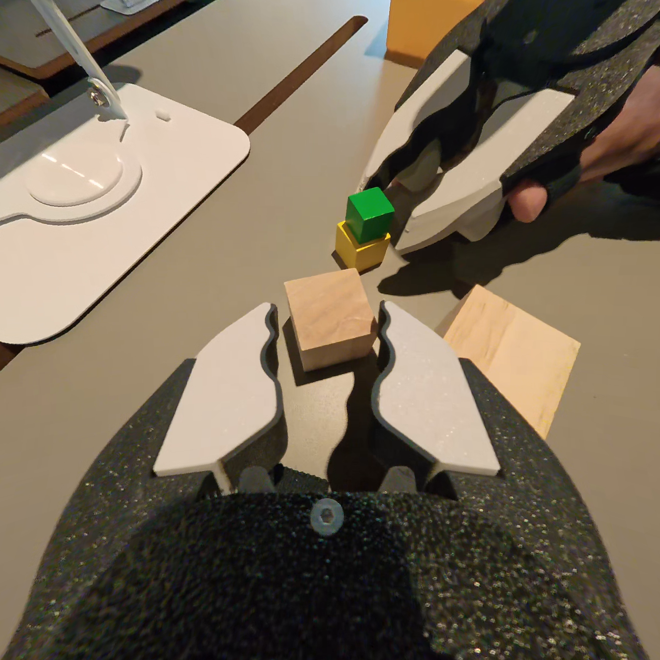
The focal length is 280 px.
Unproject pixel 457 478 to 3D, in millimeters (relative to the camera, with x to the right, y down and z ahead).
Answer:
(28, 32, 60)

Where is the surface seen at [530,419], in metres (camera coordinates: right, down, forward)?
(0.078, 0.035, 0.108)

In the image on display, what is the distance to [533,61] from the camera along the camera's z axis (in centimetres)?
12.7

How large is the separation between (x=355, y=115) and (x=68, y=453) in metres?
0.329

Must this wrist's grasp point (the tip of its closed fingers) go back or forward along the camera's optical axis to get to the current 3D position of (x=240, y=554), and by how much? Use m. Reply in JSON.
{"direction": "back", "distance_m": 0.099}

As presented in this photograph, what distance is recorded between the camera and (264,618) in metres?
0.039

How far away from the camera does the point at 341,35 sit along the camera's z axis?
0.320m

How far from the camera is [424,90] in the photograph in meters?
0.155

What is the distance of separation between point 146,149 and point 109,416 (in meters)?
0.209

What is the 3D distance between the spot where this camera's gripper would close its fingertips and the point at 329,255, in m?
0.067

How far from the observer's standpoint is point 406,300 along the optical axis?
184 millimetres

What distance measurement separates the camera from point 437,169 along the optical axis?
0.650 feet

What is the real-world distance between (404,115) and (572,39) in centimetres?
7.2

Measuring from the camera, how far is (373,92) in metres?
0.277

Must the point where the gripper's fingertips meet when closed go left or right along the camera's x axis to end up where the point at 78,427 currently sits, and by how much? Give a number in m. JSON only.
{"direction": "left", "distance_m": 0.131}

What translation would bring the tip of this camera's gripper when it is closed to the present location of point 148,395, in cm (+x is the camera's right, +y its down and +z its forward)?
(-10.0, 4.5, 0.8)

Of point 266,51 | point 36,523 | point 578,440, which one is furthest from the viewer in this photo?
point 266,51

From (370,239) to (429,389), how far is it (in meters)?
0.113

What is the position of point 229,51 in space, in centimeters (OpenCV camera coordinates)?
(-10.7, -29.7, 29.5)

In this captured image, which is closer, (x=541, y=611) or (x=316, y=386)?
(x=541, y=611)

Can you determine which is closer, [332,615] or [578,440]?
[332,615]

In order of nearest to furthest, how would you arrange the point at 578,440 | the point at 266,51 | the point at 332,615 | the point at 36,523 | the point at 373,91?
the point at 332,615 → the point at 36,523 → the point at 578,440 → the point at 373,91 → the point at 266,51

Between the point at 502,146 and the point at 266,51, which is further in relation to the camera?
the point at 266,51

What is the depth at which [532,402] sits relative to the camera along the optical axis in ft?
0.362

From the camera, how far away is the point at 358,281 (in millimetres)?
143

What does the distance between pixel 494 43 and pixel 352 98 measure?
0.169 meters

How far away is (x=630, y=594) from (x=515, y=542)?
0.510 feet
